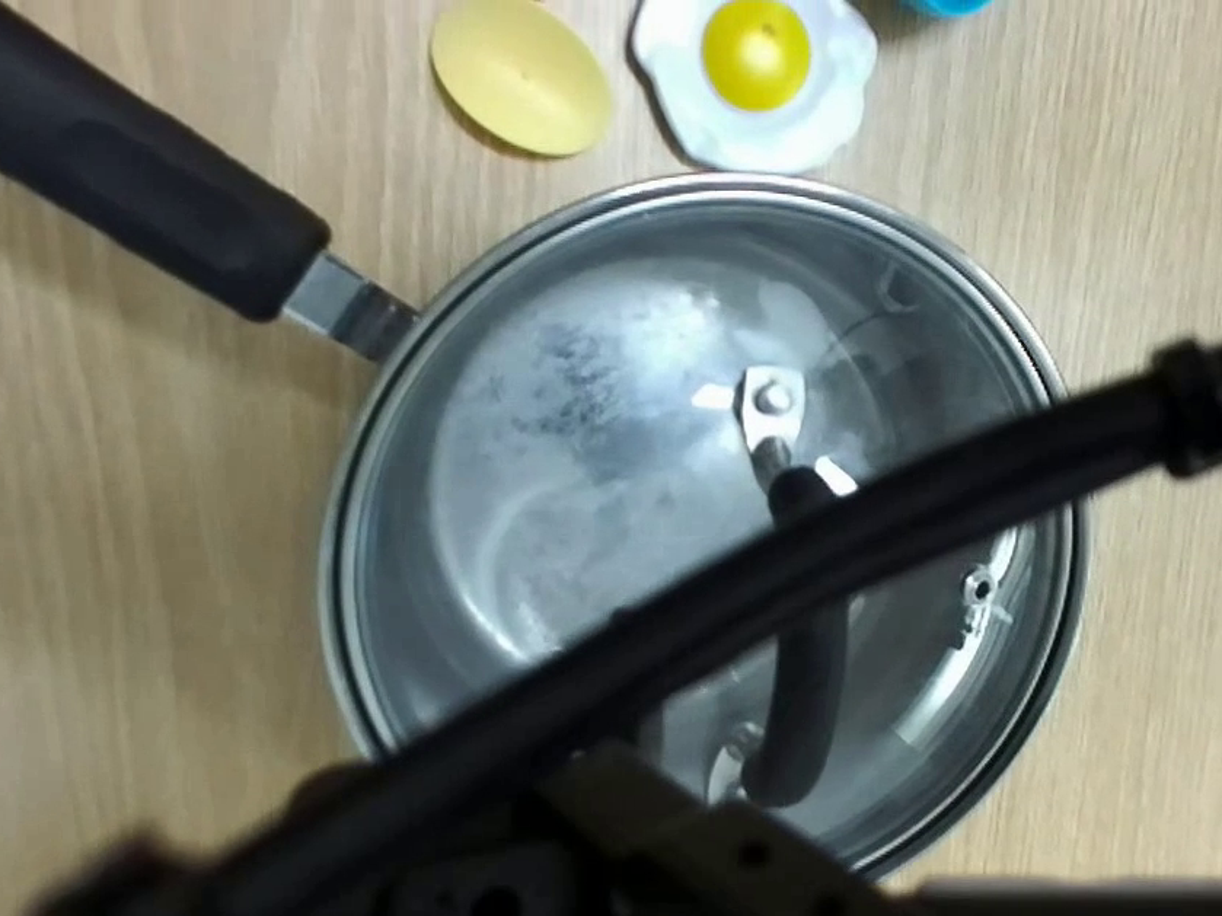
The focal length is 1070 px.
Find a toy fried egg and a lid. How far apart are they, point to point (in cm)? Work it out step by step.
Toy fried egg: pixel (755, 63), depth ≈ 29.9 cm
Lid: pixel (554, 471), depth ≈ 31.8 cm
Gap in the image plane ≈ 12.8 cm
Depth gap = 31.8 − 29.9 = 1.9 cm
Straight-line distance = √(gap in the image plane² + depth gap²) = √(12.8² + 1.9²) = 12.9 cm
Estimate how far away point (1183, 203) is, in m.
0.353
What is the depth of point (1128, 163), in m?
0.345
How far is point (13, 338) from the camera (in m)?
0.274
